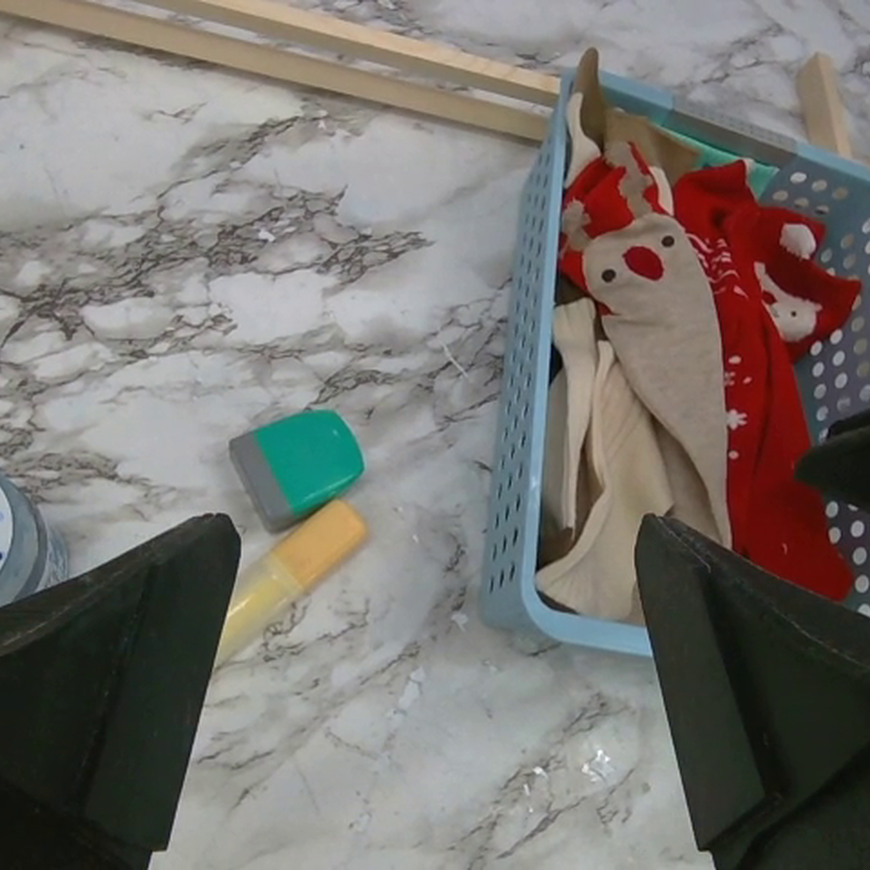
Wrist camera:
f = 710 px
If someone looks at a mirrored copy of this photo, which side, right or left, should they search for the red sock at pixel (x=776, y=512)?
Left.
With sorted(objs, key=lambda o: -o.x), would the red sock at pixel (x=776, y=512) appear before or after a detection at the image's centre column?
Before.
